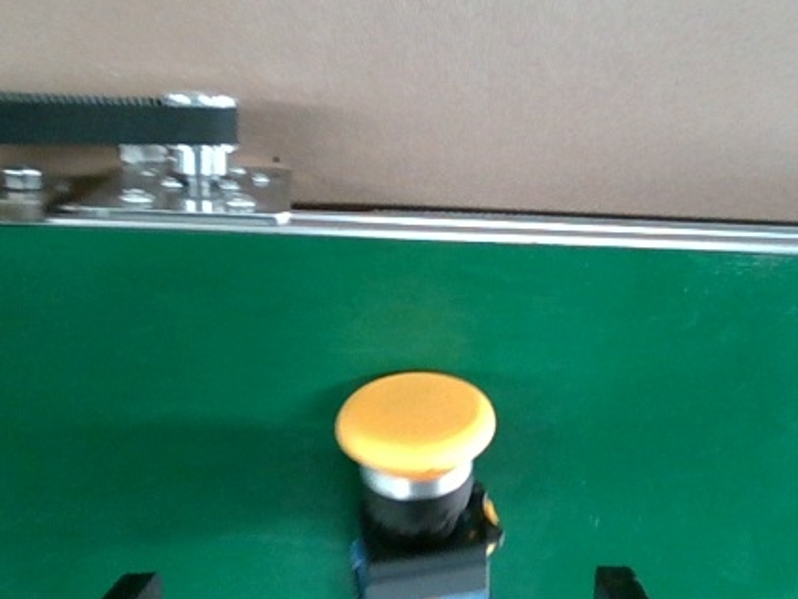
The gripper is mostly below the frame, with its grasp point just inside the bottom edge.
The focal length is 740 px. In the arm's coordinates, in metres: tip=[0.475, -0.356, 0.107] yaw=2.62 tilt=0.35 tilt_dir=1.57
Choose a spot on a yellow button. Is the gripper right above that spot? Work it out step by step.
Yellow button: at (413, 424)
Going straight down, the gripper lands at: (371, 517)
Offset right in the image ≈ 0.012 m
Offset up in the image ≈ 0.025 m
Image right, in the arm's axes = (cos(yaw), sin(yaw)) = (cos(2.62), sin(2.62)) = (-0.867, 0.498)
Image up, in the arm's axes = (-sin(yaw), cos(yaw)) = (-0.498, -0.867)
Move = offset right * image right + offset up * image up = 0.012 * (-0.867, 0.498) + 0.025 * (-0.498, -0.867) = (-0.023, -0.016) m
Target = tip + move = (0.475, -0.356) + (-0.023, -0.016) = (0.452, -0.372) m
Length of the move = sqrt((-0.023)^2 + (-0.016)^2) = 0.028 m
Lined up (within 0.02 m)? 0.028 >= 0.02, so no
